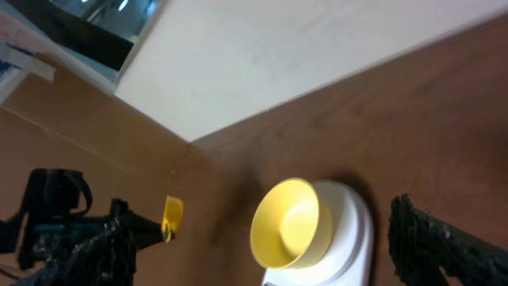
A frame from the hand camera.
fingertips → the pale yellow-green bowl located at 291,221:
30 cm
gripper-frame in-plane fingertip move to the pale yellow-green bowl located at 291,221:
right 6 cm and down 19 cm
